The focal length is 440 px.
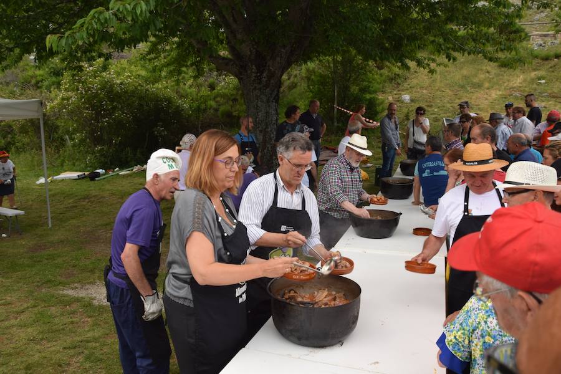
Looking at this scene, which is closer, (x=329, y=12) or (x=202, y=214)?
(x=202, y=214)

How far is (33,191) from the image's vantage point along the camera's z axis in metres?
11.0

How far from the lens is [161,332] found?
2.89 m

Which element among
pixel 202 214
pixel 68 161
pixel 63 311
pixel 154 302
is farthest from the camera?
pixel 68 161

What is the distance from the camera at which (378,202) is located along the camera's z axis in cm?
469

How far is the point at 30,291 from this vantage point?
17.4 feet

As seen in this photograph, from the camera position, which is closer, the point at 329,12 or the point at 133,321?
the point at 133,321

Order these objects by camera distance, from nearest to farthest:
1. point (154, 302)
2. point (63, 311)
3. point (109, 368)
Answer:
point (154, 302), point (109, 368), point (63, 311)

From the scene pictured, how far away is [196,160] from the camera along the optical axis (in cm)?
215

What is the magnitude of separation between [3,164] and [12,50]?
8.92 feet

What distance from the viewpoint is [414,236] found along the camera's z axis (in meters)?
4.25

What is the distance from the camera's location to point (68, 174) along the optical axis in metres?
12.3

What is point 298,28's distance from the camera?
7.55 meters

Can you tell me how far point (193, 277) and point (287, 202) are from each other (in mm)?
1164

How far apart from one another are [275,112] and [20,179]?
837 centimetres

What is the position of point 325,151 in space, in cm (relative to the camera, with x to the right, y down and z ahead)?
(135, -108, 1324)

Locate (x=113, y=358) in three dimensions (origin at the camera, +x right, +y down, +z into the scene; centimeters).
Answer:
(-144, 149, 379)

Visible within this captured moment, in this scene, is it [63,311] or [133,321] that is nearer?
[133,321]

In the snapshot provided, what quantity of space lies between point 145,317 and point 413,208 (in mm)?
3701

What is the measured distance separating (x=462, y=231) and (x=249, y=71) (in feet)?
19.3

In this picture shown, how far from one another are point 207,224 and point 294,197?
48.0 inches

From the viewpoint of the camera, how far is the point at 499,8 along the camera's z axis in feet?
28.1

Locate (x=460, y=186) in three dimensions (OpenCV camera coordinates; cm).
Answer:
(128, 0, 310)
